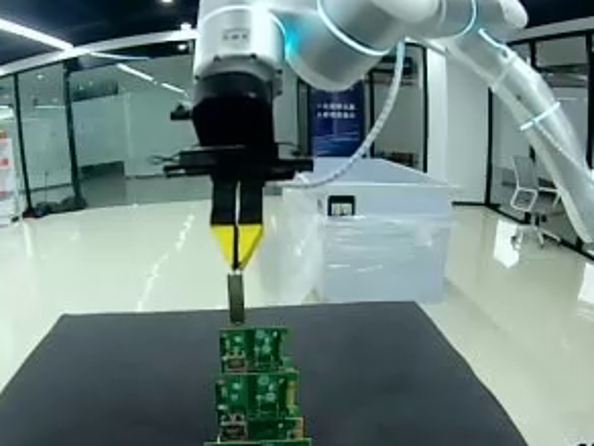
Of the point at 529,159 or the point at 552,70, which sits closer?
the point at 552,70

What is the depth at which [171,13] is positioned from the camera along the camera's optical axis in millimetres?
4664

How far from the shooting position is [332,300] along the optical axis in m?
2.518

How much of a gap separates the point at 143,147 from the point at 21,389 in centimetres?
510.9

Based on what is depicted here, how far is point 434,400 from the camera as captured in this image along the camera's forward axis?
19.75 inches

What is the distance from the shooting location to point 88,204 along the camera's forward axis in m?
5.103

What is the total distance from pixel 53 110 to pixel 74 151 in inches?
26.24

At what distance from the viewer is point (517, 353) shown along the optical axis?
6.962 feet

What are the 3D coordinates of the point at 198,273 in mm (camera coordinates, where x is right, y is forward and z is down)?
(-735, 3124, 371)

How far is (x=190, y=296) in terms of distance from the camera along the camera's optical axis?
2709 mm

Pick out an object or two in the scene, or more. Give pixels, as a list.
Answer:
- module [234,294]

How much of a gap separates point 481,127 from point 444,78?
0.844 m

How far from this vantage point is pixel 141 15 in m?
4.553

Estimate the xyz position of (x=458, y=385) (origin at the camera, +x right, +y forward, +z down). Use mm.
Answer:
(229, 533, 214)

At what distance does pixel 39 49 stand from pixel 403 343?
238.96 inches

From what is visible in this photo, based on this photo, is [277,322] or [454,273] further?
[454,273]

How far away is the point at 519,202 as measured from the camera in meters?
4.941

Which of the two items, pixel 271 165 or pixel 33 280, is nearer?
pixel 271 165
